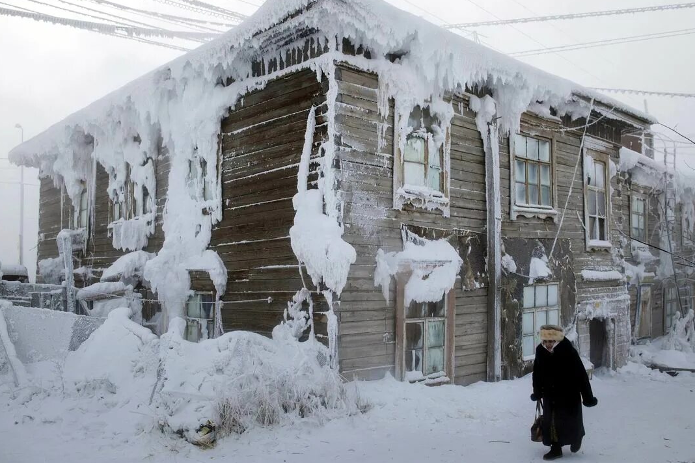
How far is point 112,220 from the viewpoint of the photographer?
14.1 m

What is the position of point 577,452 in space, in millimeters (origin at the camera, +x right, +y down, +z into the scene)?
(2603, 2499, 6584)

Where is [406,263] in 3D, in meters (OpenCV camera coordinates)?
(0.91, 0.49, 8.99)

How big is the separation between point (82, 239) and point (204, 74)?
24.6 feet

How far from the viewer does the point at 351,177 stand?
8542 millimetres

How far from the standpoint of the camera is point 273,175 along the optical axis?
924 cm

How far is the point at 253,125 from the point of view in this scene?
9.78 m

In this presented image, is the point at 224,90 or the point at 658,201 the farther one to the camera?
the point at 658,201

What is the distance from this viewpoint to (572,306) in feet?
40.5

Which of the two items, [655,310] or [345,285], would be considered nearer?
[345,285]

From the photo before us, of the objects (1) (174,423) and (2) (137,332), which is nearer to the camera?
(1) (174,423)

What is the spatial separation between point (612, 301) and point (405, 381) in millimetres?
7605

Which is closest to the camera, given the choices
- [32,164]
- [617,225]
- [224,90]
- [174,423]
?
[174,423]

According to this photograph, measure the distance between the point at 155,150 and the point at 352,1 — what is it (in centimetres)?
639

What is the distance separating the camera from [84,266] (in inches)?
591

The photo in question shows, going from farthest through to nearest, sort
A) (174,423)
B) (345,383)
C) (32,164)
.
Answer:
1. (32,164)
2. (345,383)
3. (174,423)

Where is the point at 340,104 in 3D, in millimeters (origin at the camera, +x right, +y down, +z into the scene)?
(-98, -1854, 8471)

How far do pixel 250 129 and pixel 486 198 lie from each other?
4.43m

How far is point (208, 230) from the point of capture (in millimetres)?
10535

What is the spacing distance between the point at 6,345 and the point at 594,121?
12.4 meters

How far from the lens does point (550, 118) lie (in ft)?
40.0

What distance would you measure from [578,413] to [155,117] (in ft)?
29.8

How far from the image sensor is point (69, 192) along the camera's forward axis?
15788 millimetres
